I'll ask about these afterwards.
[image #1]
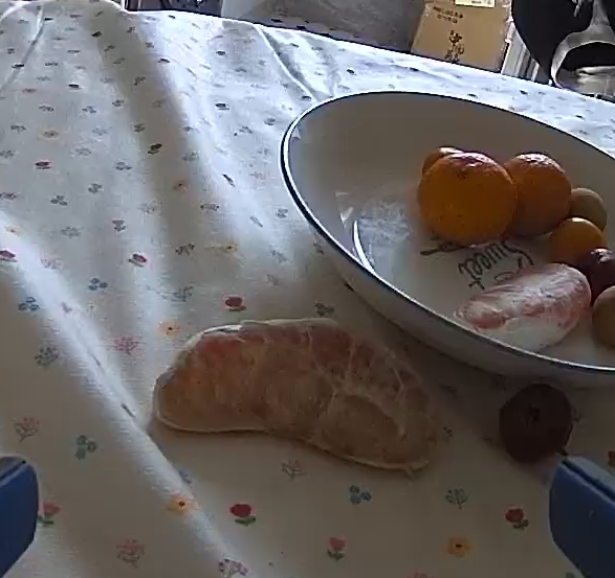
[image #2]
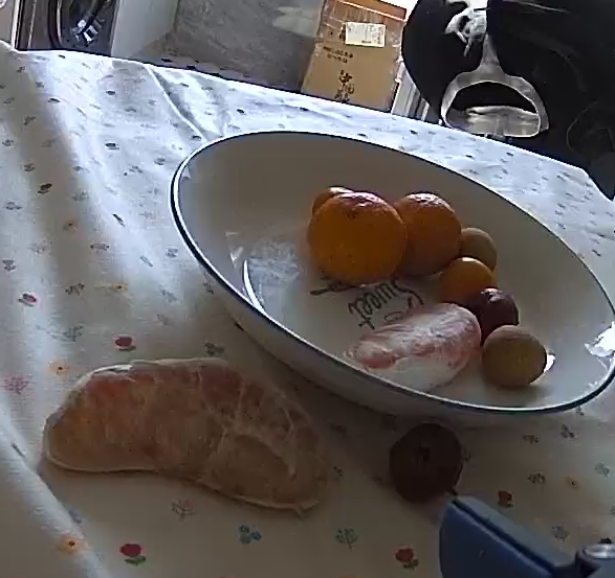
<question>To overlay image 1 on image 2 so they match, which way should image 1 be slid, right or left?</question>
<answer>Left</answer>
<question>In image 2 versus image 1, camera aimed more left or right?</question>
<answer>Right</answer>
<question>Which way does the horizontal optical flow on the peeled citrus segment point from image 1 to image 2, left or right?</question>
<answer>Left</answer>
